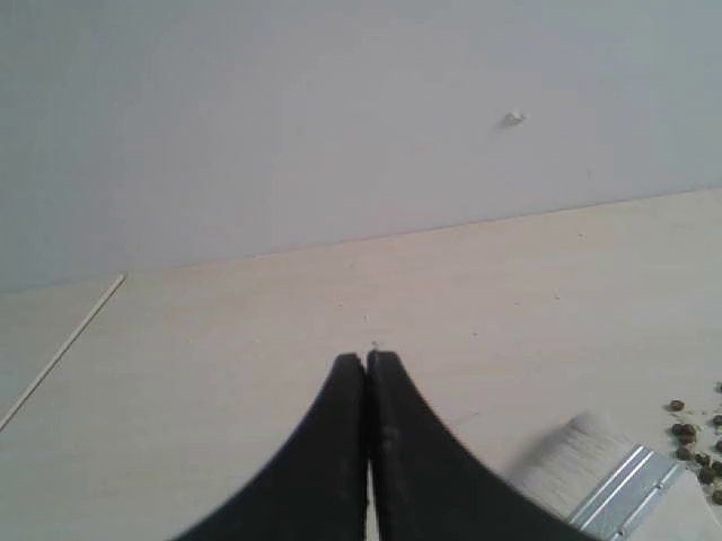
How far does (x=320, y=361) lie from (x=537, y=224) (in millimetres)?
325

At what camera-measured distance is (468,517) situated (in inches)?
2.41

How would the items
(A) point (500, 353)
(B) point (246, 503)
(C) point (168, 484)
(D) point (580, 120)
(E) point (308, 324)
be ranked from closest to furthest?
(B) point (246, 503), (C) point (168, 484), (A) point (500, 353), (E) point (308, 324), (D) point (580, 120)

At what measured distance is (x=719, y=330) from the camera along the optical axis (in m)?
0.436

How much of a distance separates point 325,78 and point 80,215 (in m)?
0.353

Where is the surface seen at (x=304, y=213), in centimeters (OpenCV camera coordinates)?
(-6.9, -4.0, 69.4)

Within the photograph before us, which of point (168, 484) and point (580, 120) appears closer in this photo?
point (168, 484)

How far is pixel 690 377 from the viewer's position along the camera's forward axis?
39.7 centimetres

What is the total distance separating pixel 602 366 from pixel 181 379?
1.163 ft

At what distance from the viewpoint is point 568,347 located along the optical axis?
0.449m

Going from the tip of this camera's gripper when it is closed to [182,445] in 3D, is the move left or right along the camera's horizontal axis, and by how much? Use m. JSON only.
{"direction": "left", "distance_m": 0.136}

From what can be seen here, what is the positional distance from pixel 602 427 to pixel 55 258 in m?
0.668

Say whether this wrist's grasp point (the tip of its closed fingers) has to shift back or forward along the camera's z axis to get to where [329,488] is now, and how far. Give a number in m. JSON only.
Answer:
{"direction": "back", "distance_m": 0.050}

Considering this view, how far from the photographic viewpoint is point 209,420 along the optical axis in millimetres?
445

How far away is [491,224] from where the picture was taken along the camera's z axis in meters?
0.687

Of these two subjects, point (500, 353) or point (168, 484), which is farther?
point (500, 353)

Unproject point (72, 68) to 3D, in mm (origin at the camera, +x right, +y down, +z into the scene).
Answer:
(-308, -191, 603)

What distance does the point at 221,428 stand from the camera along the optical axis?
434mm

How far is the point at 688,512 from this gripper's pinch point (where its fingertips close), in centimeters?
28.2

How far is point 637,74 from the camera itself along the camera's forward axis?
1.993 feet

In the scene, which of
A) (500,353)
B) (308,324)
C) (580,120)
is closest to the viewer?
(500,353)

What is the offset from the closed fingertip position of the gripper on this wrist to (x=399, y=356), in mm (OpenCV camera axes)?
(34, 64, 356)

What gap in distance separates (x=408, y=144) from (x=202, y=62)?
9.62 inches

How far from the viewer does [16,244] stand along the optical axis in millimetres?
716

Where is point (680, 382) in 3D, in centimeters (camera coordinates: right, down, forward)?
(22.6, 9.6, 39.3)

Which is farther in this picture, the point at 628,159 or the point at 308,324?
the point at 628,159

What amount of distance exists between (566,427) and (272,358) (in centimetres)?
25.6
